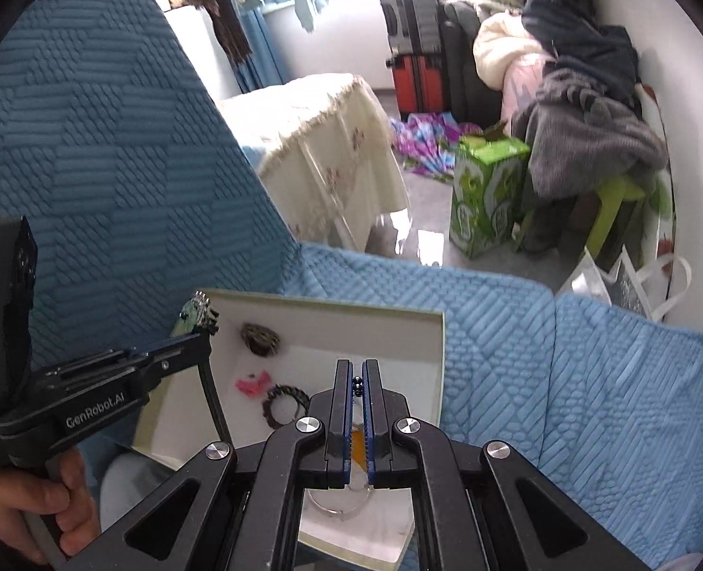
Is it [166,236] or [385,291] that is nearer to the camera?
[166,236]

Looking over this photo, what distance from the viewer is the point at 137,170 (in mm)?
194

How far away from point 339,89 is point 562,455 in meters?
0.717

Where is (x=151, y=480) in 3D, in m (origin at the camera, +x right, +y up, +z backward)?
(-0.191, -0.184, -0.177)

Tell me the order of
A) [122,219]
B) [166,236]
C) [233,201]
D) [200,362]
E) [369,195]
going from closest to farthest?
1. [200,362]
2. [122,219]
3. [166,236]
4. [233,201]
5. [369,195]

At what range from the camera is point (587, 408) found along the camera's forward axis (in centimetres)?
20.2

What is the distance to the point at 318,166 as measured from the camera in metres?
0.486

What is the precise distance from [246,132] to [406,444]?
48.7 centimetres

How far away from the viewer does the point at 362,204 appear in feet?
2.324

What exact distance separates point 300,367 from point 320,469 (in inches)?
9.99

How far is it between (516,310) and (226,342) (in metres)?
0.331

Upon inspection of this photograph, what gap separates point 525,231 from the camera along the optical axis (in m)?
0.725

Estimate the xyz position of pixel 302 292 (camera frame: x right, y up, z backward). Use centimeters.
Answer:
(-6.3, -0.9, -37.3)

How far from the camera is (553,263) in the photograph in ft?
2.470

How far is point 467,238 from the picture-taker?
786 mm

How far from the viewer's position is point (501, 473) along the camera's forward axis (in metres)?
0.049

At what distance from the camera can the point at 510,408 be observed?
0.229 metres

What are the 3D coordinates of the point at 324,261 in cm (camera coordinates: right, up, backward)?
(-3.7, 3.3, -39.6)

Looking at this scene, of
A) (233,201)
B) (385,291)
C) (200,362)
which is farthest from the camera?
(385,291)

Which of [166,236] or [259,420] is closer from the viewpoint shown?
[166,236]

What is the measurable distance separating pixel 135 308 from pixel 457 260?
84.0cm

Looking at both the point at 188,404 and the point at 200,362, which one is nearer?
the point at 200,362

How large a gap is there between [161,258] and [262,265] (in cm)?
14.2
